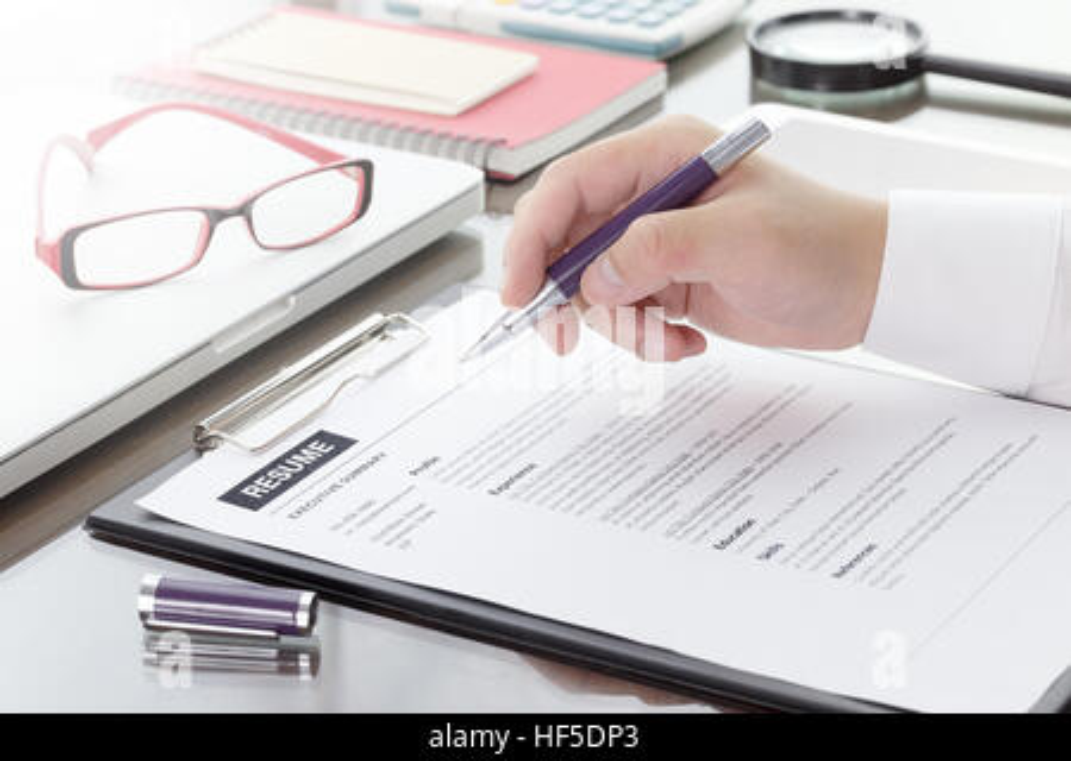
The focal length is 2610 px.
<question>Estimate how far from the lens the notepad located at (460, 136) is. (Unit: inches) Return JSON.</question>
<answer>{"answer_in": 43.0}</answer>
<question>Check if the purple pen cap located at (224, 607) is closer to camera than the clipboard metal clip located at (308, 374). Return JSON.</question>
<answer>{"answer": true}</answer>
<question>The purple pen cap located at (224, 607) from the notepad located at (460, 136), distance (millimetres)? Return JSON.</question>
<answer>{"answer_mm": 361}</answer>
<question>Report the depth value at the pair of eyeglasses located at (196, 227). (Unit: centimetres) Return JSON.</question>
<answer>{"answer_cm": 97.8}</answer>
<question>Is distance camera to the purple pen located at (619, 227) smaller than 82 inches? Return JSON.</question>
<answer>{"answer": true}</answer>
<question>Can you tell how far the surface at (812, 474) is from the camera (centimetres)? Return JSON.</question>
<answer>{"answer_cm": 83.4}</answer>
